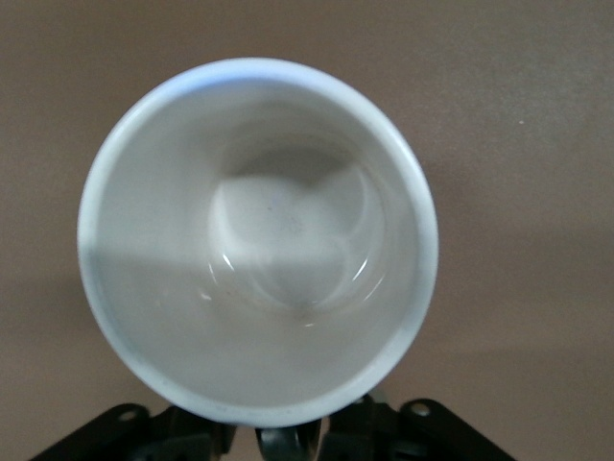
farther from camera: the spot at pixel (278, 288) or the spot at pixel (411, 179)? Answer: The spot at pixel (278, 288) is the more distant one.
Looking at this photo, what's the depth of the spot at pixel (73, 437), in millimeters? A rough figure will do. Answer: The camera is 98 mm from the spot at pixel (73, 437).
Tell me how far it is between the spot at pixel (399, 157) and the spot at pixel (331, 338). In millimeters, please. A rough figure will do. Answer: That's roughly 71 mm.
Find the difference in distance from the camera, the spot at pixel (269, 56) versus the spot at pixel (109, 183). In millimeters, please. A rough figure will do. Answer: 79 mm more distance.
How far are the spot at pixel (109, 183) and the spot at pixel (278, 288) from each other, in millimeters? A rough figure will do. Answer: Roughly 89 mm.
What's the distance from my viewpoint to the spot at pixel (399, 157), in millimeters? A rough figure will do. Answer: 86 mm or so.
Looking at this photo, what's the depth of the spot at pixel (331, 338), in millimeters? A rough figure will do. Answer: About 130 mm.
